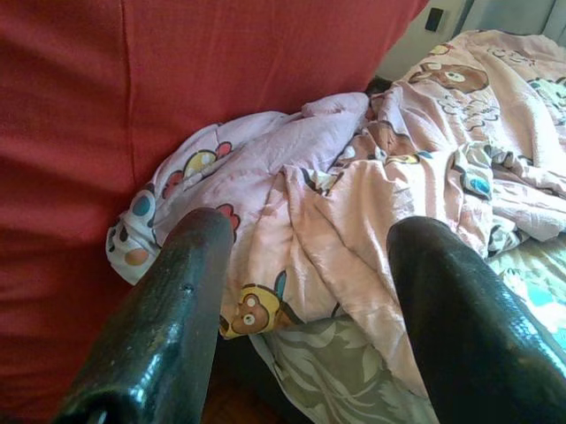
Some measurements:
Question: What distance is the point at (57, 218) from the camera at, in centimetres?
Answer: About 39.9 cm

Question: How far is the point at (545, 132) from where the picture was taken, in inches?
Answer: About 29.0 in

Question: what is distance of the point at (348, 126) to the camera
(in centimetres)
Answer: About 61.6 cm

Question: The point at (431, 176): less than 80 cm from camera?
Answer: Yes

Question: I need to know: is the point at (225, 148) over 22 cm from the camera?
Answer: Yes

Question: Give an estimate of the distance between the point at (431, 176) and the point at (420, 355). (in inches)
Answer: About 17.7 in

